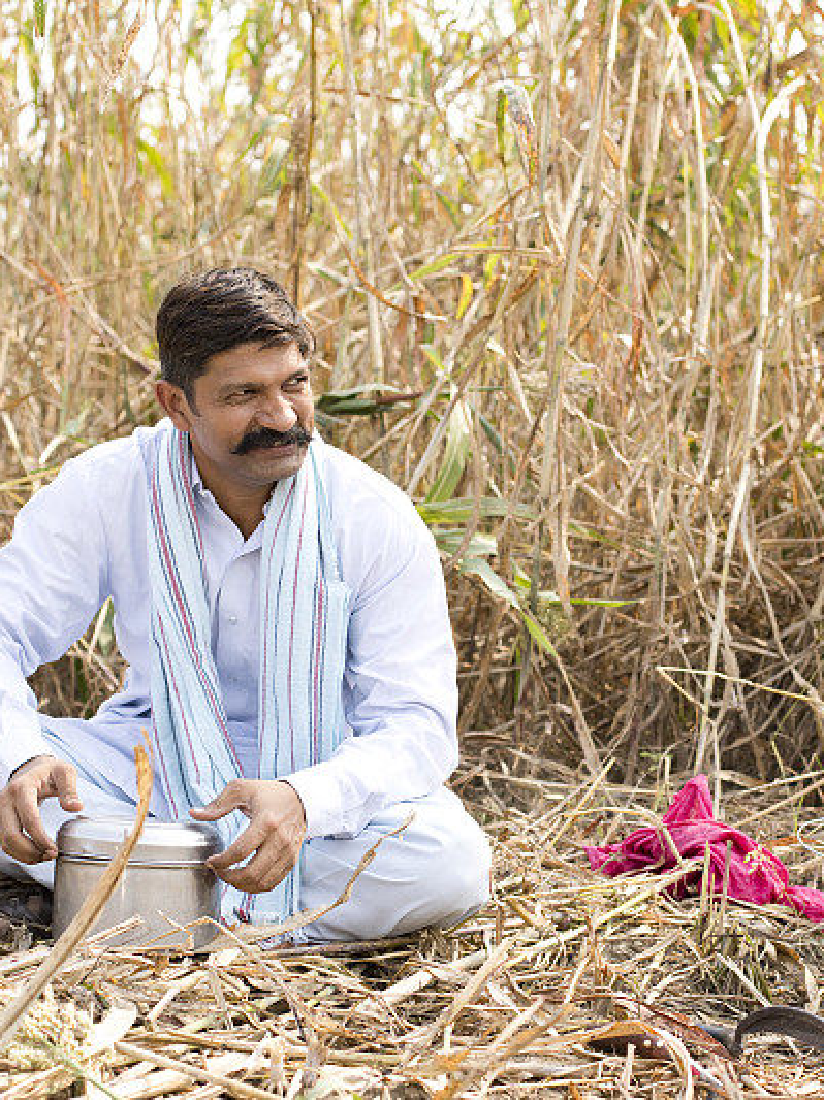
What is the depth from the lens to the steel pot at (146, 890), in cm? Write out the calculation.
Opposite edges: (53, 881), (217, 882)
Actual size across the line of sight ≈ 20.3 cm
Size in pixels = √((217 - 53)² + (882 - 881)²) = 164 px
Focal length ≈ 1660 px
Distance = focal length × actual size / size in pixels = 1660 × 20.3 / 164 = 205.5 cm
